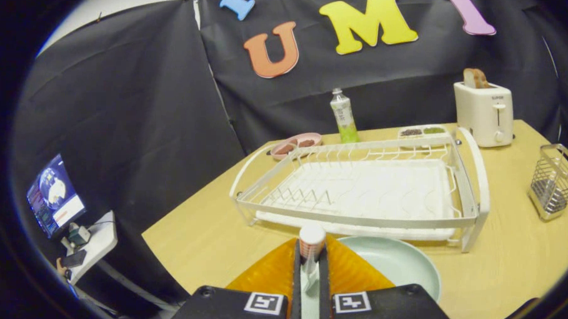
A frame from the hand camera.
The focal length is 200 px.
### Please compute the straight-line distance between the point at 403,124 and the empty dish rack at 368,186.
49.6 cm

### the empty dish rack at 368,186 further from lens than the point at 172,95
No

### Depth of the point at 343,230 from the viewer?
26.5 cm

